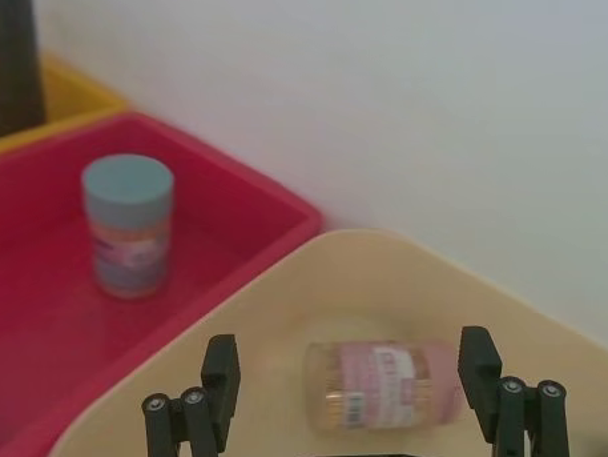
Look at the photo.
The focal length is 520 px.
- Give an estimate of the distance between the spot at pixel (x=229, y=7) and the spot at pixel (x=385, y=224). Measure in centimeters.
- Somewhere around 16.6 cm.
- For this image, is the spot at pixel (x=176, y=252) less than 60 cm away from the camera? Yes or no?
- yes
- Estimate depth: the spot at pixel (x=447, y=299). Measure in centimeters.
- Roughly 30.6 cm.
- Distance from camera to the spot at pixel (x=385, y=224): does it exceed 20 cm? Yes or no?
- yes
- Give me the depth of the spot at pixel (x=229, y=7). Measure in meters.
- About 0.329 m from the camera.
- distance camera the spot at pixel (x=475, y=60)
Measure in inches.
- It's 10.2 in away.
